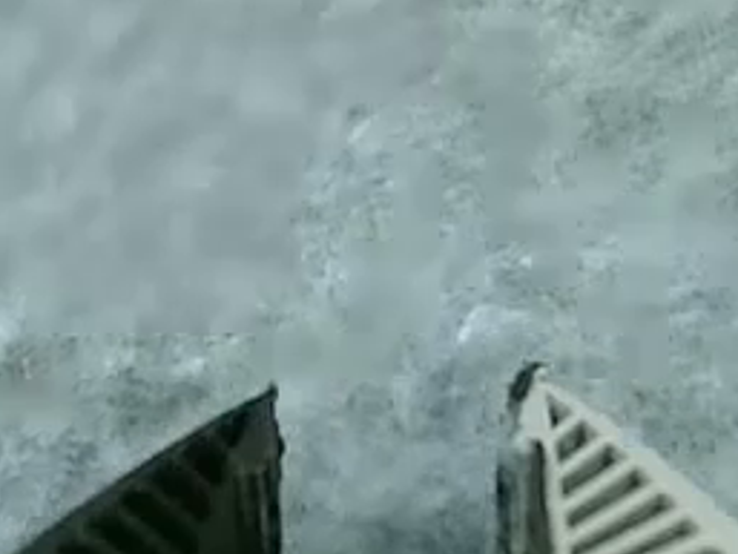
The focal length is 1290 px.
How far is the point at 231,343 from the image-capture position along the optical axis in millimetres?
143

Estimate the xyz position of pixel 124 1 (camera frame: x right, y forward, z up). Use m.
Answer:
(-0.028, 0.147, 0.032)

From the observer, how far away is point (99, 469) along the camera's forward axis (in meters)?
0.147

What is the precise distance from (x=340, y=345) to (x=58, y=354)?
3.3 cm

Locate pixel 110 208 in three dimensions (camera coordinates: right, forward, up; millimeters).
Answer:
(-29, 147, 8)

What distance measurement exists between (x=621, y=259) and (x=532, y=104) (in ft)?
0.061

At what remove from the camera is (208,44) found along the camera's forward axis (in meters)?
0.145

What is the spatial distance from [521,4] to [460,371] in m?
0.039

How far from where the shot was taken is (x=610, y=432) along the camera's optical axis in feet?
0.383

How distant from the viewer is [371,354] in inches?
5.48

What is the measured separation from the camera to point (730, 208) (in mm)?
131

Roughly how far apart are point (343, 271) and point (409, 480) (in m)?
0.023

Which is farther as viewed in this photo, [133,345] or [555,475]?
[133,345]

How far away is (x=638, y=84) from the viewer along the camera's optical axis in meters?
0.134

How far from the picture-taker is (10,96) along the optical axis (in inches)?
5.92

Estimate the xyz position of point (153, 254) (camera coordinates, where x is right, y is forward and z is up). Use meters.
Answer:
(-0.024, 0.146, 0.003)

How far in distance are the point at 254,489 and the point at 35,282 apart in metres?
0.045

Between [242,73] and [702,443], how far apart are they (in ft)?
0.207

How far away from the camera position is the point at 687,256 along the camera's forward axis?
0.132m
